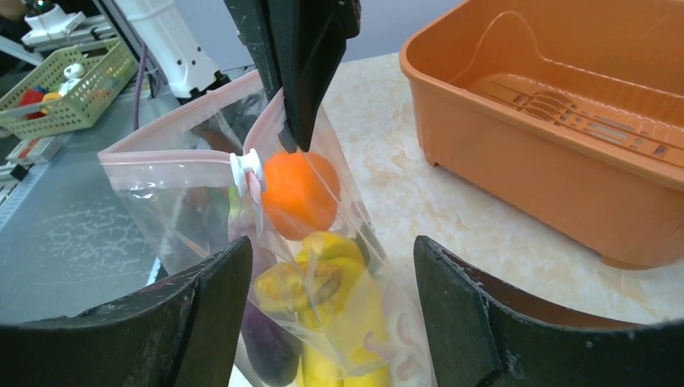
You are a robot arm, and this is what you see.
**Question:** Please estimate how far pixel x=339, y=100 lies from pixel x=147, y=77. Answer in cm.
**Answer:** 54.8 centimeters

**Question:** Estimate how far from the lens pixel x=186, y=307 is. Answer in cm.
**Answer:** 8.5 centimeters

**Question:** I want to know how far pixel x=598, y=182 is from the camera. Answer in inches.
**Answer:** 12.2 inches

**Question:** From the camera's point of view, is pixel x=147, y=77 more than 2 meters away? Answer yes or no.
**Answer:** no

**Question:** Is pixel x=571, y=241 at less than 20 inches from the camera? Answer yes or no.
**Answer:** yes

